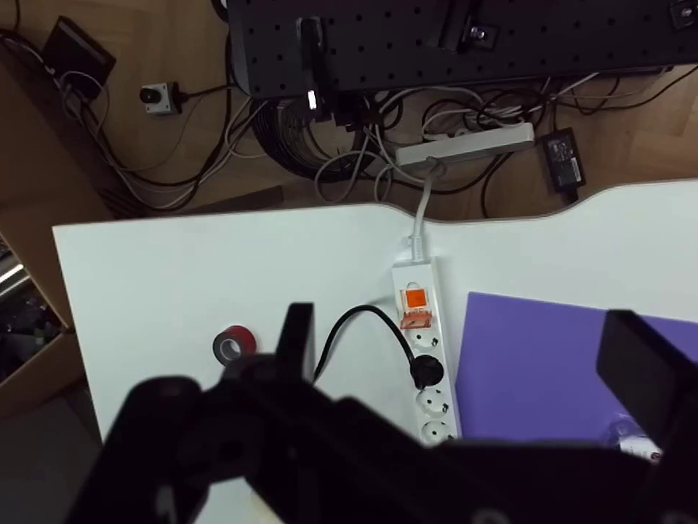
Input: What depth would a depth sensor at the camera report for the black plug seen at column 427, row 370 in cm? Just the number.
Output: 61.8
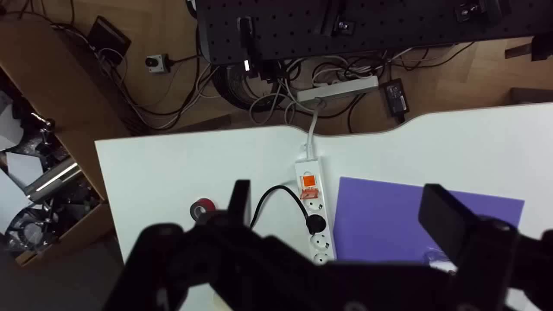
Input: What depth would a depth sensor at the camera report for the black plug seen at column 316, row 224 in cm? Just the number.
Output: 62.7
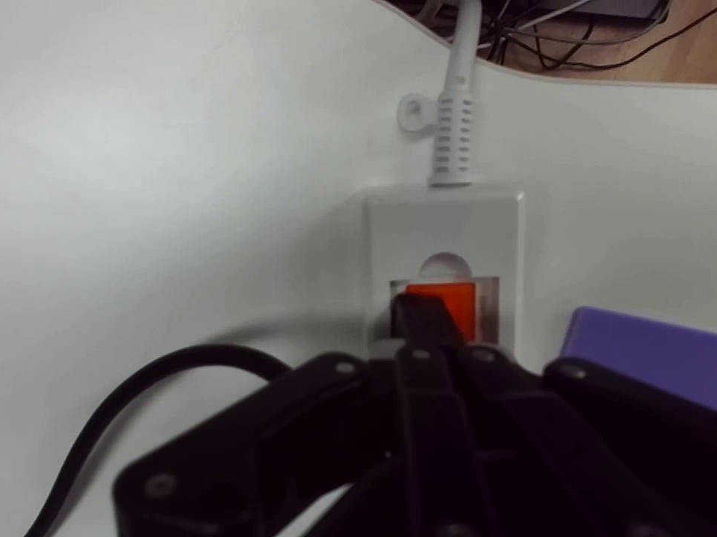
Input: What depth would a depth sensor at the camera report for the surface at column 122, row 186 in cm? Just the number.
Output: 18.8
